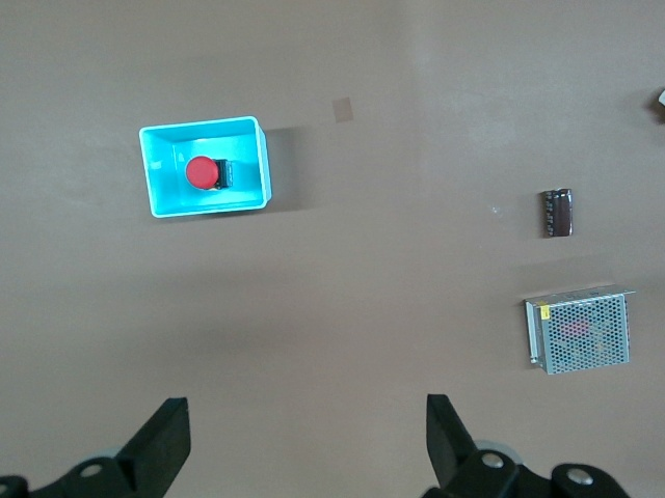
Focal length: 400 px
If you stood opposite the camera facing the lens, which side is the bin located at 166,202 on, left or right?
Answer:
Right
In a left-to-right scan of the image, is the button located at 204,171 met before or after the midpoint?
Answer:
Before
